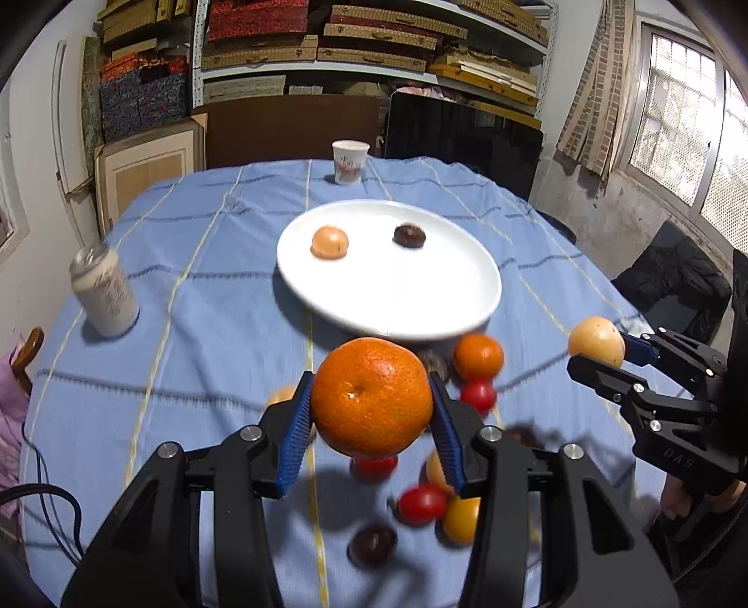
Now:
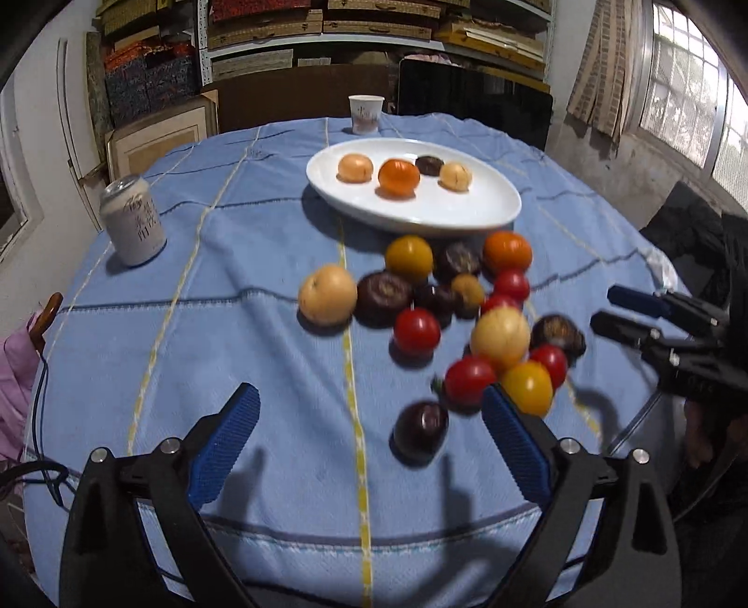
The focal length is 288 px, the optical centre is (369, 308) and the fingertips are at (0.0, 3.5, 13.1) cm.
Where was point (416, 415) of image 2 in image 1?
[368, 542]
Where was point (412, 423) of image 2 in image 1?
[364, 547]
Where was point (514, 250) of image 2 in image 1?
[484, 359]
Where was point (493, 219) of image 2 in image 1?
[468, 317]
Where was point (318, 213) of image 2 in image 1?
[288, 297]
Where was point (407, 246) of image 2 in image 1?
[372, 365]
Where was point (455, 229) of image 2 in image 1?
[425, 339]
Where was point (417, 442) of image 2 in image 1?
[368, 560]
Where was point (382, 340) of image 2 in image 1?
[343, 460]
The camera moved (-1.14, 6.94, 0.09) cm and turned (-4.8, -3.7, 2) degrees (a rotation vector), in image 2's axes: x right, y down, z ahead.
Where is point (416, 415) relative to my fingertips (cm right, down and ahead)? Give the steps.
Same point in image 1: (368, 542)
Lens distortion: too large to triangulate
Estimated depth ≈ 13.2 cm
Right of the camera ≈ 2.3 cm
Down from the camera ≈ 5.2 cm
From the fingertips = (right, down, depth) − fingertips = (2.3, 5.2, 13.2) − (0.0, 3.5, 13.1) = (2.3, 1.7, 0.1) cm
Between the fingers? maybe
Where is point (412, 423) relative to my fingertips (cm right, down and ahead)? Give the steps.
Same point in image 1: (364, 547)
Lens distortion: too large to triangulate
Estimated depth ≈ 13.1 cm
Right of the camera ≈ 2.1 cm
Down from the camera ≈ 5.6 cm
From the fingertips = (right, down, depth) − fingertips = (2.1, 5.6, 13.1) − (0.0, 3.5, 13.1) = (2.1, 2.1, 0.0) cm
Between the fingers? no
